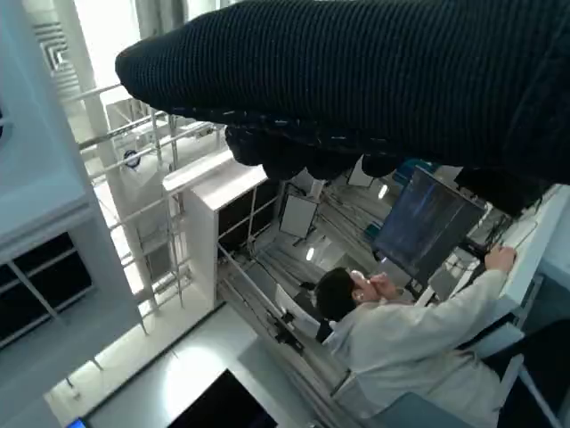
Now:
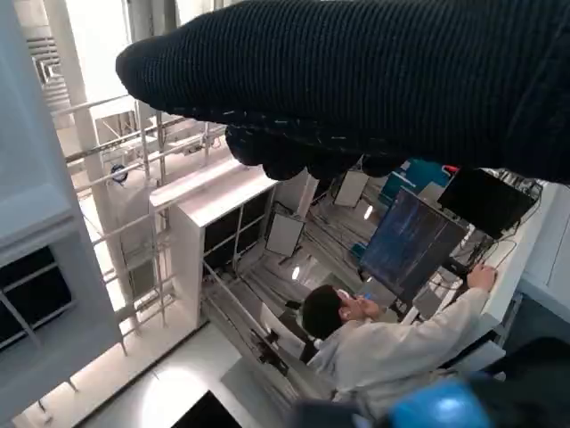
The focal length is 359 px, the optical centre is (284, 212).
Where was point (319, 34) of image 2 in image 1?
moved
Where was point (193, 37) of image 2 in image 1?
on the gripper
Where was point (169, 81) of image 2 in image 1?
on the gripper
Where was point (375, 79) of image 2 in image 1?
on the gripper
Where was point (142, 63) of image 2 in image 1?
on the gripper
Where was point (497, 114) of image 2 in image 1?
on the gripper
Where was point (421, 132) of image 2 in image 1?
on the gripper
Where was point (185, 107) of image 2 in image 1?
on the gripper
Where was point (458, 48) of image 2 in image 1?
on the gripper
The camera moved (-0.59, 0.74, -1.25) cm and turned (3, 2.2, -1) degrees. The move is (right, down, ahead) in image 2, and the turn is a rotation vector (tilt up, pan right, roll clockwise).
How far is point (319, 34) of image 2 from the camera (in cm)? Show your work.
Same point in image 1: it moved, so can't triangulate
Depth by eye ≈ 6.6 cm
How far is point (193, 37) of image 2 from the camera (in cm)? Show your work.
Same point in image 1: it moves with the camera, so can't triangulate
Depth by eye ≈ 7.8 cm
